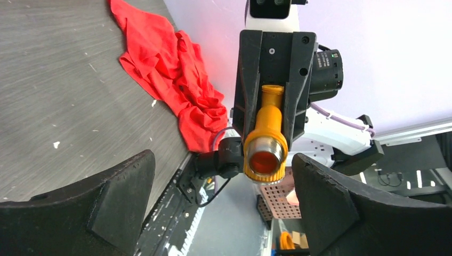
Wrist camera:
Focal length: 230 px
**Question:** Lateral offset direction of the orange-yellow faucet relative to the TCP: left or right?
[1] left
[2] right
**Answer:** 2

